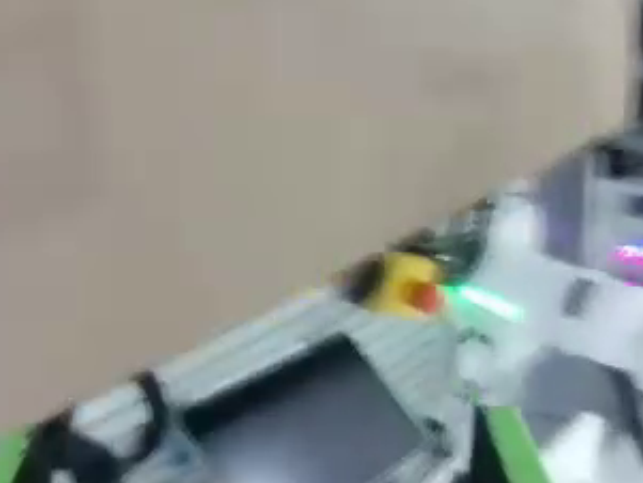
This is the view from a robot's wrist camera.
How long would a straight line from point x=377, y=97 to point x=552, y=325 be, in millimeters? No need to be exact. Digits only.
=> 472
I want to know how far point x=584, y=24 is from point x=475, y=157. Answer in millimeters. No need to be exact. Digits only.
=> 266
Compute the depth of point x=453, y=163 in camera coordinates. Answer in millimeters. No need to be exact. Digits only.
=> 797
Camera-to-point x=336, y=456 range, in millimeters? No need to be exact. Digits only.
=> 825
